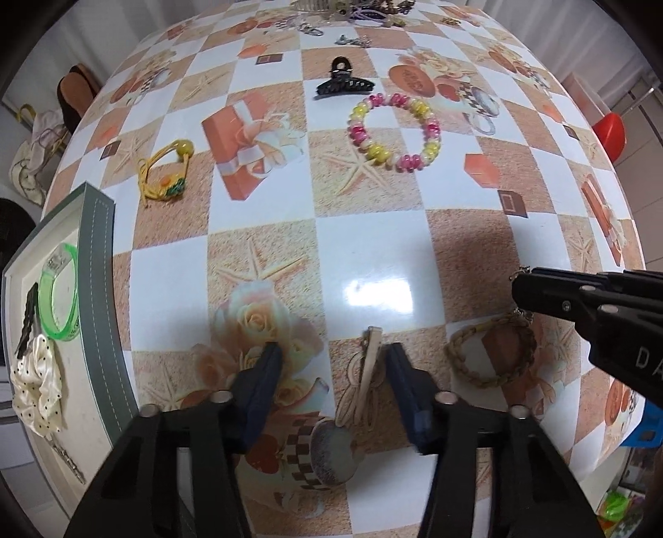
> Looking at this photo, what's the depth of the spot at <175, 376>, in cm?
12.1 cm from the camera.
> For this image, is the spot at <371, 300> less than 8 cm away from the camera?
No
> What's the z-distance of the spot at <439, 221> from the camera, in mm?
139 mm, roughly.
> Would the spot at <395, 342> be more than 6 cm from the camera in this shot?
Yes
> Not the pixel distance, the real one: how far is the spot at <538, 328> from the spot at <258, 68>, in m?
Just about 0.309 m.
